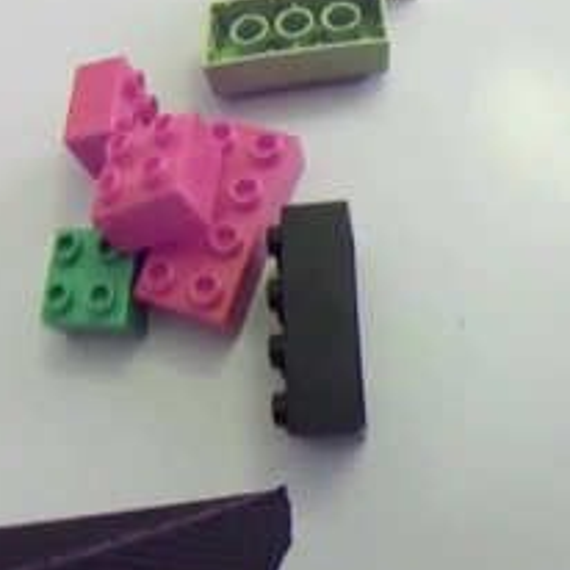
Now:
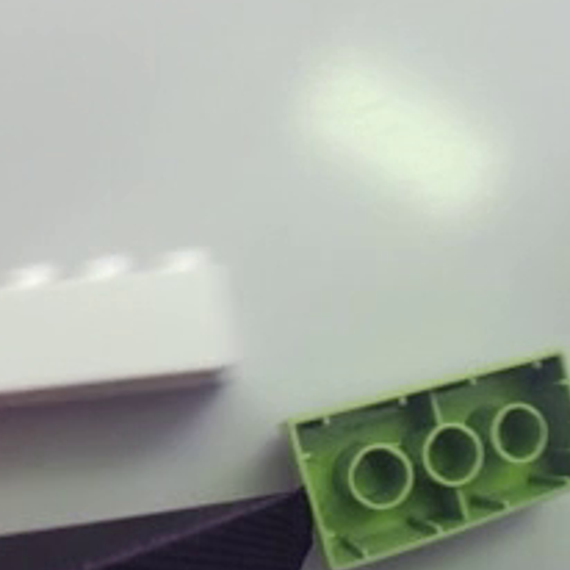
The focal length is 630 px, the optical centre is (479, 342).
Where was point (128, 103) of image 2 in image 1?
out of view
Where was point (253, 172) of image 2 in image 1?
out of view
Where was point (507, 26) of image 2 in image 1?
out of view
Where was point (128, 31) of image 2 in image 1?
out of view
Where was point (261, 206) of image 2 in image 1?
out of view
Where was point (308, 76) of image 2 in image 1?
out of view
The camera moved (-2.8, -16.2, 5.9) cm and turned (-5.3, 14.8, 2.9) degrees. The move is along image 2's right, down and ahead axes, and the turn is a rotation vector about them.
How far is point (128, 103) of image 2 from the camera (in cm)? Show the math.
Same point in image 1: out of view, so can't triangulate
Depth: about 13.2 cm
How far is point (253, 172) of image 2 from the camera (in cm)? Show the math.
Same point in image 1: out of view, so can't triangulate
Depth: about 14.3 cm
